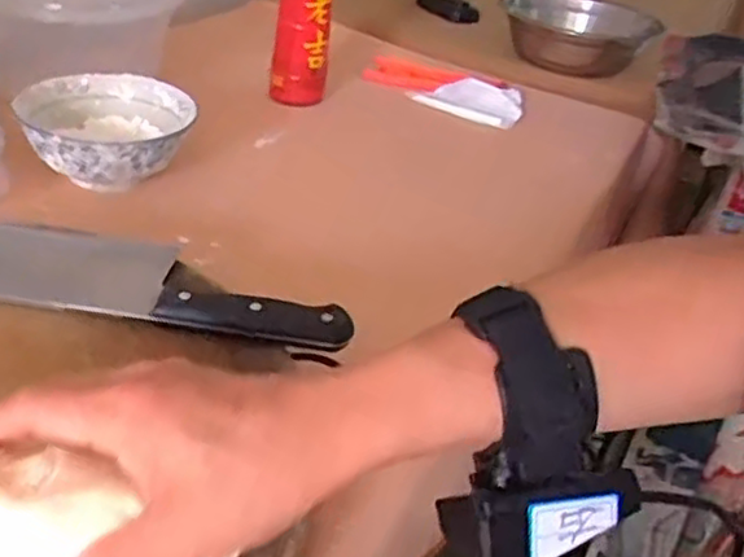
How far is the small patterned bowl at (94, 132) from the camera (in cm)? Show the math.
Edge pixels: (11, 109), (198, 109)
True span ≈ 15.9 cm
Span in pixels = 198 - 11 = 187 px
Focal length ≈ 820 px
Depth = focal length × true span / span in pixels = 820 × 15.9 / 187 = 69.7 cm
